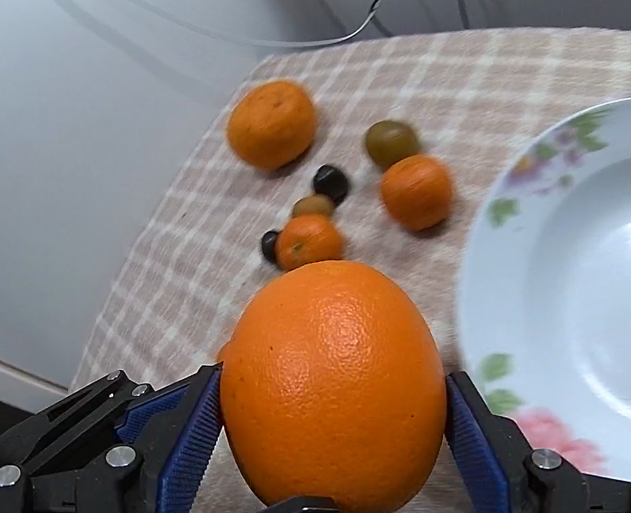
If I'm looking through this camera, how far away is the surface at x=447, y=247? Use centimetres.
20 centimetres

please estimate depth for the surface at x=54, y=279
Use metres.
0.38 metres

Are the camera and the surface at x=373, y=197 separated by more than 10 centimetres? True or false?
true

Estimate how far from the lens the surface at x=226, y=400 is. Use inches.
4 inches

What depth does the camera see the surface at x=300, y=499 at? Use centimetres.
7 centimetres

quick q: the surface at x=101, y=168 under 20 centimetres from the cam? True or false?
false

